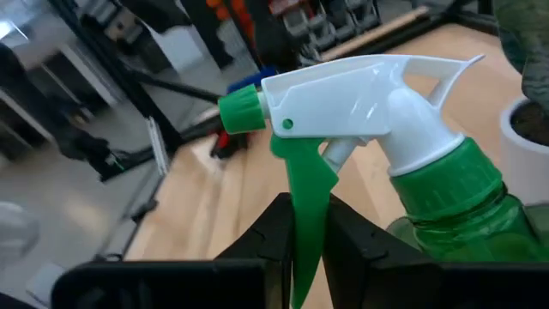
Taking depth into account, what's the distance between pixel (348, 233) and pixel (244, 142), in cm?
51.6
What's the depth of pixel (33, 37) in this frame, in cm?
420.6
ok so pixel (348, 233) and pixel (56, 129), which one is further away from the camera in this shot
pixel (56, 129)
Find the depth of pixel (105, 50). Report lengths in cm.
61.1
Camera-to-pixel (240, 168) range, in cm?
52.8
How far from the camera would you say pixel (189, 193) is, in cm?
54.4
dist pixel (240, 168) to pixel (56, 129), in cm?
53.8
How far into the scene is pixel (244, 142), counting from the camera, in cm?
57.7
